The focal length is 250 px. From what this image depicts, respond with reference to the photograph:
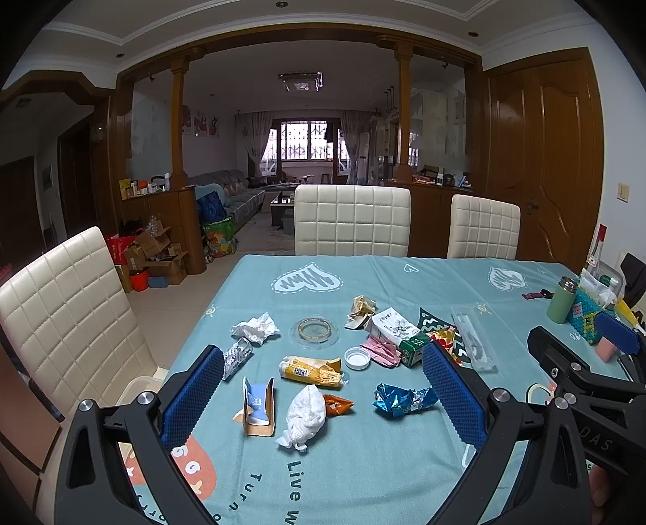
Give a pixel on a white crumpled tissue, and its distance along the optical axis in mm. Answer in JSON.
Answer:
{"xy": [305, 416], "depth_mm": 252}

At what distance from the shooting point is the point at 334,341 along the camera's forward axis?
41.6cm

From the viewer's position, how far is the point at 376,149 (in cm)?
473.4

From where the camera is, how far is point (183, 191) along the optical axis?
1.939 m

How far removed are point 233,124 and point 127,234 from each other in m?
4.216

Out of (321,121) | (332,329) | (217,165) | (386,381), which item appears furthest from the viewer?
(321,121)

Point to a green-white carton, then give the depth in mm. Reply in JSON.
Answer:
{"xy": [398, 331], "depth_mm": 385}

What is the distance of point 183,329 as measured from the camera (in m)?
1.539

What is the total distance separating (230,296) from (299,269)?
20.6 centimetres

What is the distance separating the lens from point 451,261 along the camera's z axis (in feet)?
2.411

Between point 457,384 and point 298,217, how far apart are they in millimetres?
779

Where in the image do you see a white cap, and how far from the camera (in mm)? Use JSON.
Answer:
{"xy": [357, 358], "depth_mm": 377}

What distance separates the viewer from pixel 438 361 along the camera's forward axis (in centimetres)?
9.6

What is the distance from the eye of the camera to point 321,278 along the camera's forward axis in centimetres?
61.8

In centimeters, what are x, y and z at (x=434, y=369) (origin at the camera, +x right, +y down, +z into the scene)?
(5.1, 4.3, 9.9)

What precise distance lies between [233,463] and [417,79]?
3.369 metres

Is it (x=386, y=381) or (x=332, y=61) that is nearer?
(x=386, y=381)

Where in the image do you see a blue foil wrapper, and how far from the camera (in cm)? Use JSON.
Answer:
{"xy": [404, 400], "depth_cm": 26.9}

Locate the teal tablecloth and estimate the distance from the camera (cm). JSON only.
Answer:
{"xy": [363, 465], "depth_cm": 21.8}

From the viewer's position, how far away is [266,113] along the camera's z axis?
4.711 metres

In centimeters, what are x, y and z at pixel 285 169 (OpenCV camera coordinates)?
(-81.9, -228.8, 501.9)

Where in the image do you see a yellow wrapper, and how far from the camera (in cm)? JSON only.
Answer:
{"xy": [311, 368], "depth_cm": 33.0}

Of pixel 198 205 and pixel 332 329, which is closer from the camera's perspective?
pixel 332 329
